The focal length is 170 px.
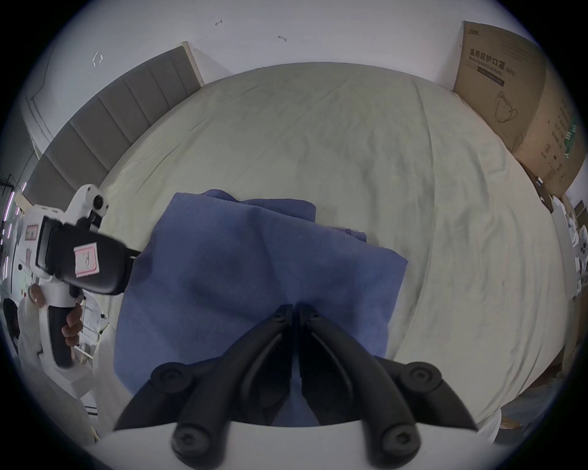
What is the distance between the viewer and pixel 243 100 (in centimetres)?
35.3

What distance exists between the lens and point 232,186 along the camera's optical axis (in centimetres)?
19.7

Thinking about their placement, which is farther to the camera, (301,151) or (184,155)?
(184,155)

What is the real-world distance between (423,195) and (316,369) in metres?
0.194

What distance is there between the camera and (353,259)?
0.113 m

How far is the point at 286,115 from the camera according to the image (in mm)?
266

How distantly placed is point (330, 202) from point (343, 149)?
91 mm

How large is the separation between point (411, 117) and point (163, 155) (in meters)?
0.533

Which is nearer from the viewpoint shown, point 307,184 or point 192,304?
point 192,304

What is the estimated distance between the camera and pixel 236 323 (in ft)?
0.374

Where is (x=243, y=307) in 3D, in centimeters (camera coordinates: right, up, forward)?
(-3.7, -5.3, 11.8)

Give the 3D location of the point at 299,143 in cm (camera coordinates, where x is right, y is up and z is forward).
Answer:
(0.8, 12.6, 21.7)

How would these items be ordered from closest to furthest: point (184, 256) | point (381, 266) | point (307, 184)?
point (381, 266) → point (184, 256) → point (307, 184)

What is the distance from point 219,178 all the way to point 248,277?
0.150m

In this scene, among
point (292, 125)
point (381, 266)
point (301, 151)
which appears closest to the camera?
point (381, 266)

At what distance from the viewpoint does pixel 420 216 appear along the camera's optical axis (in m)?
0.145

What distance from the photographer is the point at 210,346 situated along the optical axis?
106 mm

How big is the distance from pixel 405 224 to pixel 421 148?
0.154m

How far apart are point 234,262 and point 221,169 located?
0.152 metres

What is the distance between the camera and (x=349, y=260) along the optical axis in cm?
11.3

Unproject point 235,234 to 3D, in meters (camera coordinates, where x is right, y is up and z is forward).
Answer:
(-0.047, 0.000, 0.135)

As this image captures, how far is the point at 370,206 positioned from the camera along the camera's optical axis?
15.8 cm

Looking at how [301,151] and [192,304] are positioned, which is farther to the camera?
[301,151]
